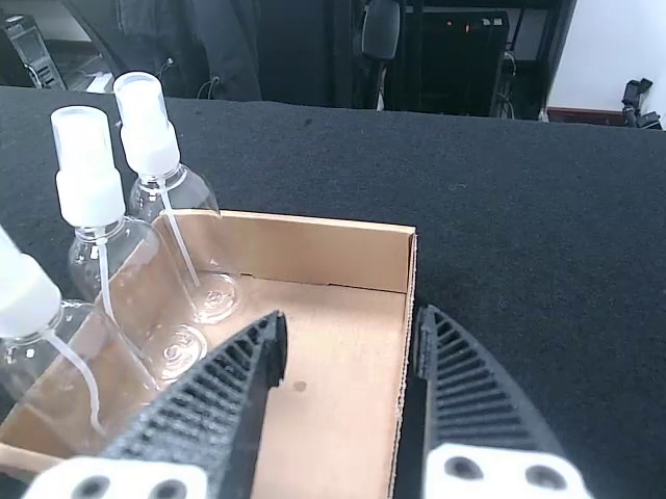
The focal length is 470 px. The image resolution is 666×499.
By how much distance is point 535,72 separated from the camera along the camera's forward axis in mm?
1792

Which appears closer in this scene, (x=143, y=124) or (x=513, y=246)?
(x=143, y=124)

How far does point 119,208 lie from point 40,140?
0.323 m

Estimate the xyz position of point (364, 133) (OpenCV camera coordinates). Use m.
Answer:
(0.031, -0.093, 0.398)

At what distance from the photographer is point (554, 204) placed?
0.317m

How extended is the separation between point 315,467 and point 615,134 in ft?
1.070

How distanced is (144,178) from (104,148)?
0.033m

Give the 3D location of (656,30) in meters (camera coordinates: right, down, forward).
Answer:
(1.065, -0.691, 1.523)

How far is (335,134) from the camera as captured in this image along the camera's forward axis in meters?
0.403

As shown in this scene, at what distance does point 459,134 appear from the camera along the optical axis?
0.383m

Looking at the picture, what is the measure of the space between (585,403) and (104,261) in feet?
0.740

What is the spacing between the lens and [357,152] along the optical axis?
0.382 m

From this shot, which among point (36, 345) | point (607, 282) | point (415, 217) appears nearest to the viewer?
point (36, 345)

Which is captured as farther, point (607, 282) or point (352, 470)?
point (607, 282)

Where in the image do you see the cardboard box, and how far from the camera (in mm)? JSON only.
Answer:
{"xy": [313, 251], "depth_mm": 268}

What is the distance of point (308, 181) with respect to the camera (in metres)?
0.362

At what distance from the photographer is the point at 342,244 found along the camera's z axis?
0.260 metres

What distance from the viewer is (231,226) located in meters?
0.264
